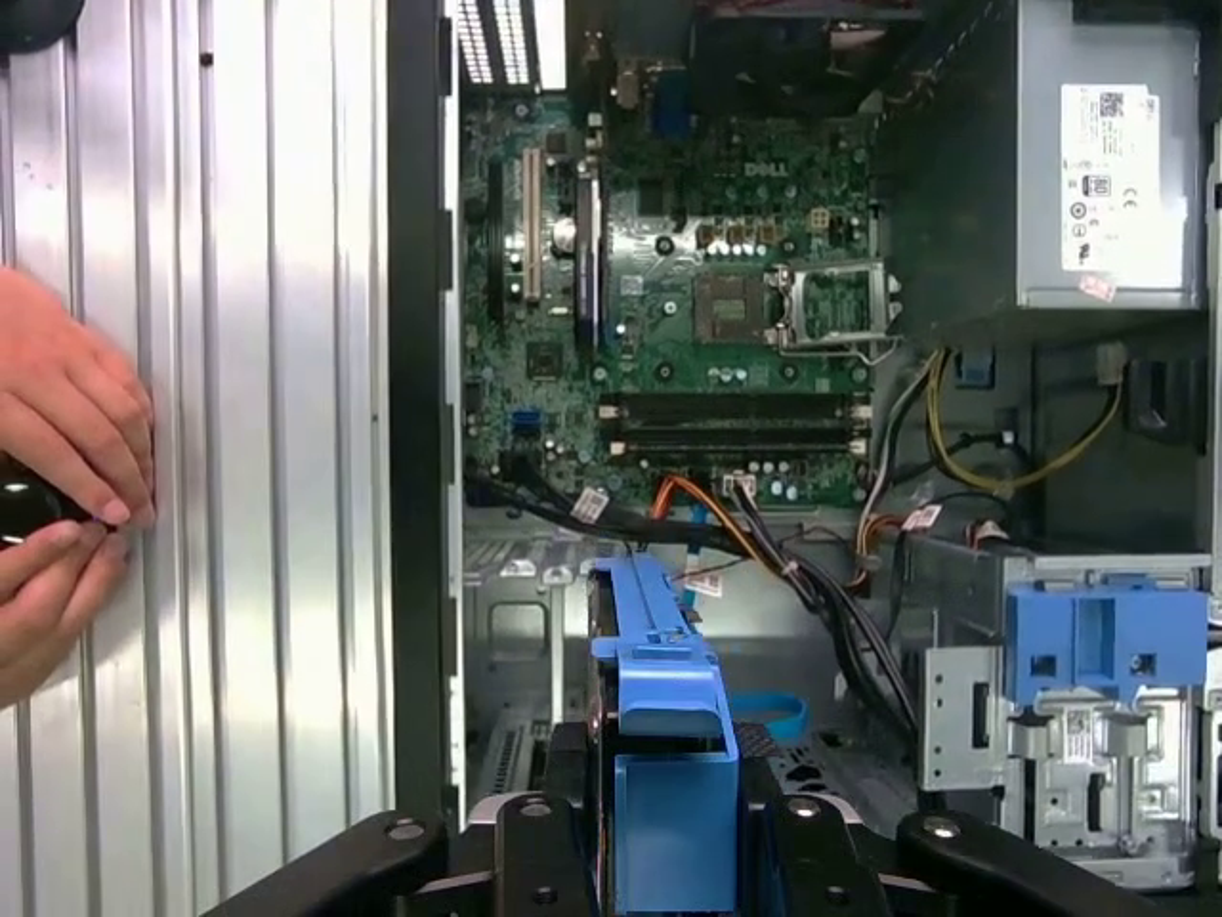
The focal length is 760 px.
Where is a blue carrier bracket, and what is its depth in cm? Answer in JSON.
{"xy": [676, 793], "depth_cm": 12.8}
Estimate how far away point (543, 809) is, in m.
0.113
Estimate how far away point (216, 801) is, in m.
0.465
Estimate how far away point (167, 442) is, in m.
0.460
